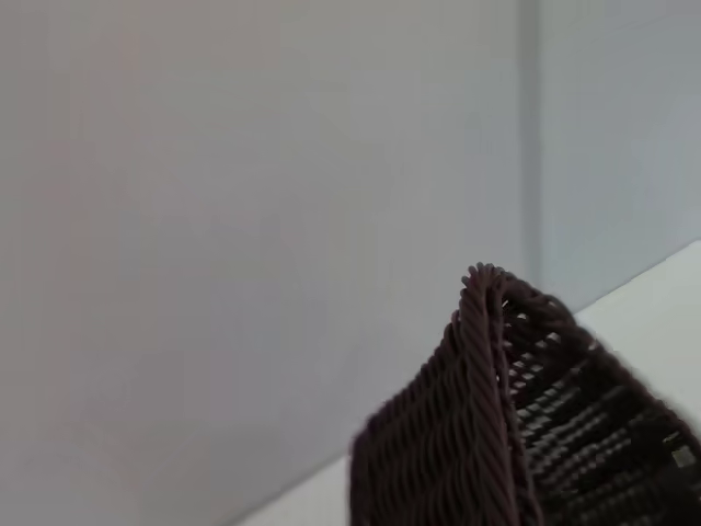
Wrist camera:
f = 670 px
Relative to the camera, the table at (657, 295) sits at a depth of 0.644 metres.
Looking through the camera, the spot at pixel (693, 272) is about 0.661 metres away.
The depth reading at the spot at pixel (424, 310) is 0.526 metres.
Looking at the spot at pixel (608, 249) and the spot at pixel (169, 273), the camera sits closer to the spot at pixel (169, 273).
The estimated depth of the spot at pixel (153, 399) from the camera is 0.418 metres.
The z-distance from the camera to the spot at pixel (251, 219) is 0.384 metres.
